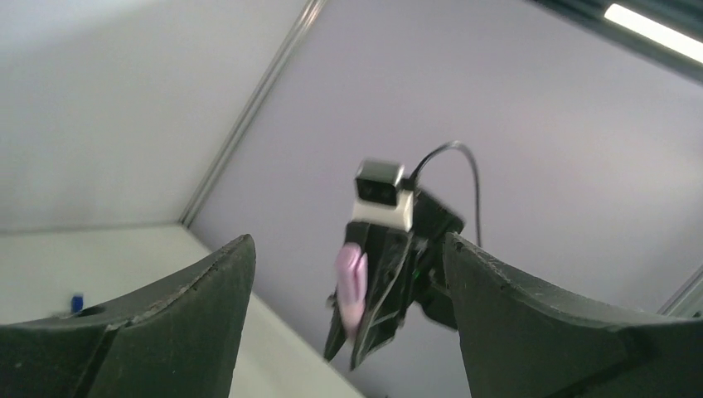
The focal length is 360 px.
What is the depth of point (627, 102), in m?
0.713
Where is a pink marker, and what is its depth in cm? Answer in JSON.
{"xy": [350, 264], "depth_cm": 23.2}
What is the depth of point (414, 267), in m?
0.334
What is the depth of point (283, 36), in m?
0.913
